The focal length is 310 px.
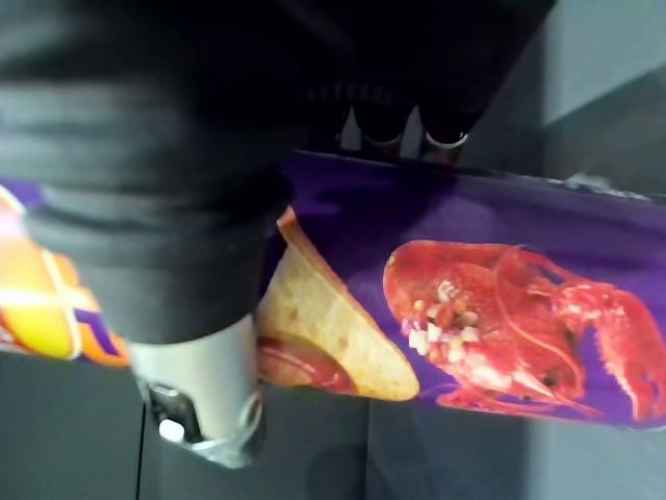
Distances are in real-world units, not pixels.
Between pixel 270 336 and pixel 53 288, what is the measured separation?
0.06m

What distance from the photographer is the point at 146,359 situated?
6.2cm

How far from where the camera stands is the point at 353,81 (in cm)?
8.3

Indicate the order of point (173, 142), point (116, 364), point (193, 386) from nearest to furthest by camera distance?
point (173, 142) < point (193, 386) < point (116, 364)

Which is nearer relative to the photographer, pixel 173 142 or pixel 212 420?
pixel 173 142

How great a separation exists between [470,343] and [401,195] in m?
0.04

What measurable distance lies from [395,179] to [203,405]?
6.9 cm

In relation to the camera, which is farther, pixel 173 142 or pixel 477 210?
pixel 477 210

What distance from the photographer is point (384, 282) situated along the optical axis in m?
0.08

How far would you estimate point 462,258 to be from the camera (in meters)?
0.08

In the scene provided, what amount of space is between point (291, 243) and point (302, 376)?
3.7cm

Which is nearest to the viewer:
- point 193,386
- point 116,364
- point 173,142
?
point 173,142

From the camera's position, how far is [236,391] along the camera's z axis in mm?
70

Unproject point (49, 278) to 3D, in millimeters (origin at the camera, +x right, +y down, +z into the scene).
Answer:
(-68, 4, 77)

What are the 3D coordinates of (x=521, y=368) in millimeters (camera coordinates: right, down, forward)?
(52, 28, 83)

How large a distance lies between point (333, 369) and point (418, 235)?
4.2 centimetres

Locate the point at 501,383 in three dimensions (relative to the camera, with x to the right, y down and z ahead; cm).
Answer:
(4.7, 3.3, 8.5)

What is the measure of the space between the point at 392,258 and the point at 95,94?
65 millimetres

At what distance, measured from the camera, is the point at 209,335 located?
61 mm

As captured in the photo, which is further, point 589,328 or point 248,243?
point 589,328

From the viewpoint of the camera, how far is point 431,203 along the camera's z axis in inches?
3.12

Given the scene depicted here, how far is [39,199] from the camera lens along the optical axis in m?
0.07

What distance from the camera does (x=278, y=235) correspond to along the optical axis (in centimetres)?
7.9
